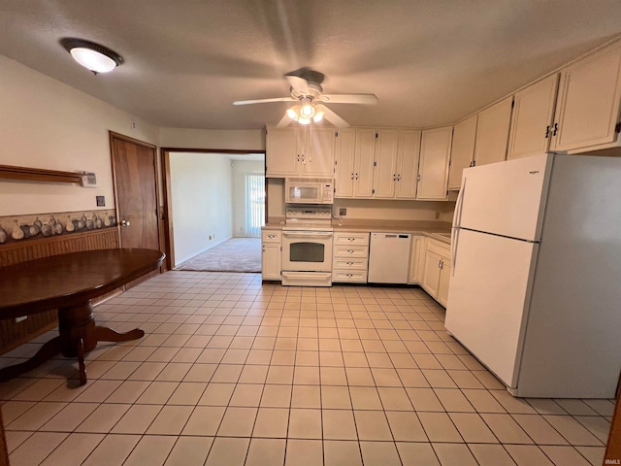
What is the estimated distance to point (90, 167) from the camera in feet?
9.32

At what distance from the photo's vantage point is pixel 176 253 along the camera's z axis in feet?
15.4

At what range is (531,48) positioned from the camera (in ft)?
5.67

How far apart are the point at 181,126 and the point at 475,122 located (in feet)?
13.0

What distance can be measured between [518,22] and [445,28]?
1.25ft

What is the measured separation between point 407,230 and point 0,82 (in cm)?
425

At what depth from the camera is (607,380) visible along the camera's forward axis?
68.9 inches

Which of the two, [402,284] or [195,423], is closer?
[195,423]

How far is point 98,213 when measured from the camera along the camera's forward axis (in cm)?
297

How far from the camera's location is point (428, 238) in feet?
11.3

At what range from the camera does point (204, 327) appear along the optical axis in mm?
2551

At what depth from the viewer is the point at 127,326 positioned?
99.9 inches

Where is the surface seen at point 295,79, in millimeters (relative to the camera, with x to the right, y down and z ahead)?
(-107, -1091, 1879)

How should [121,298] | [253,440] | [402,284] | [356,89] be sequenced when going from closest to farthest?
1. [253,440]
2. [356,89]
3. [121,298]
4. [402,284]

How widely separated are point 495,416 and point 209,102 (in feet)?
11.8

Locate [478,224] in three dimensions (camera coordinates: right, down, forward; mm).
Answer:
(1321, -65, 2078)

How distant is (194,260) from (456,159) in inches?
184

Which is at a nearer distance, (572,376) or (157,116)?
(572,376)

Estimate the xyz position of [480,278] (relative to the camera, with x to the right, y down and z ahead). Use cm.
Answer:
(131, 35, 204)

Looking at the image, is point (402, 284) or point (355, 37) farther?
point (402, 284)

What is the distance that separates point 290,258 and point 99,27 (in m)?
2.83

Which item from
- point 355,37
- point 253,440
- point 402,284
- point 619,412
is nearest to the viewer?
point 619,412

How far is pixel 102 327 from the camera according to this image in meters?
2.16
